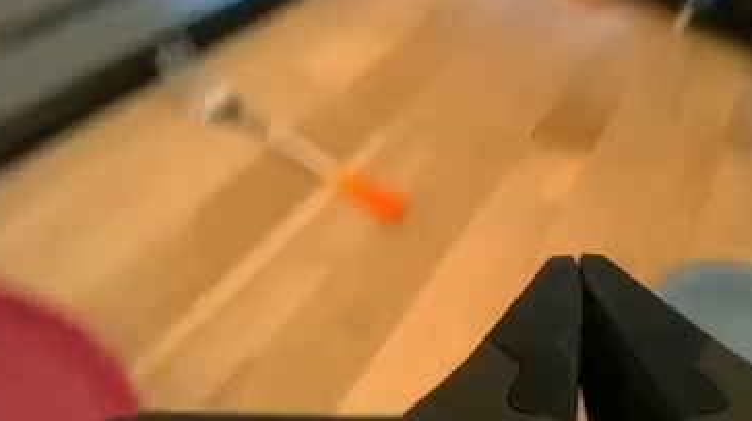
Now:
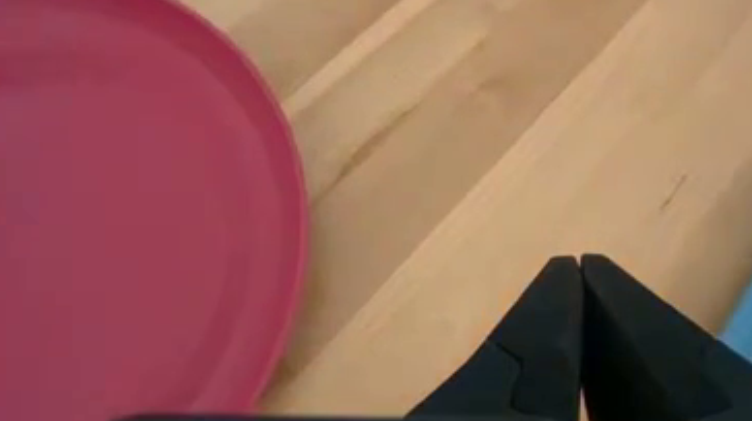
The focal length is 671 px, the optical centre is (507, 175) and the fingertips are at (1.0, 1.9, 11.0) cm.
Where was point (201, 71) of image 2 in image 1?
[40, 345]
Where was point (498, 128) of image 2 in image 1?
[348, 356]
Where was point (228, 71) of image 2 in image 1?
[60, 339]
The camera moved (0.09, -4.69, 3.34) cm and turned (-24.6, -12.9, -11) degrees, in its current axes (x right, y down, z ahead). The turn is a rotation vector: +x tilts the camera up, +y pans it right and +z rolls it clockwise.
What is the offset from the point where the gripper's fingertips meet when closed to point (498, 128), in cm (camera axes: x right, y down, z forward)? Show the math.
Same point in image 1: (348, 356)
Lens distortion: small
With the camera's turn undone = (348, 356) rotated by (24.6, 12.9, 11) degrees = (502, 44)
Disparity in y = 44 - 128 = -84 px
Pixels from centre = 44 - 175 = -131 px
Depth = (focal length * move down - pixels from centre * move ahead) / disparity = (671 * (-4.69) - (-131) * 3.34) / (-84) = (-3146.99 - (-437.54)) / (-84) = -2709.45 / (-84) = 32.3 cm
Right of the camera = (x - centre x) * depth / focal length = (498 - 507) * 32.3 / 671 = -0.4 cm
Down from the camera = (y - centre y) * depth / focal length = (128 - 175) * 32.3 / 671 = -2.3 cm
Offset = (right, down, depth) - fingertips = (-0.4, -2.3, 32.3) - (1.0, 1.9, 11.0) = (-1.4, -4.2, 21.3) cm
Is that point where the fingertips would close? no
